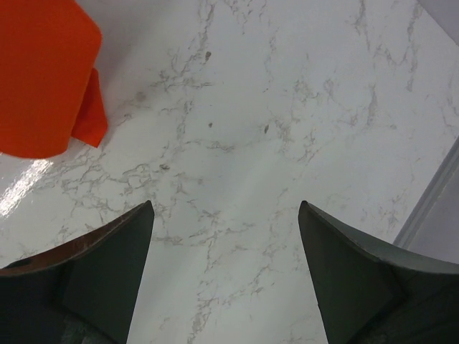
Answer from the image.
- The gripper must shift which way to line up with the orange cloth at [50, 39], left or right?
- left
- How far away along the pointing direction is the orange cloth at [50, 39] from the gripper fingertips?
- 13.9 cm
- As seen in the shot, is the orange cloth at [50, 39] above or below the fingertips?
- above
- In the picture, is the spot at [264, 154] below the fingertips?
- no
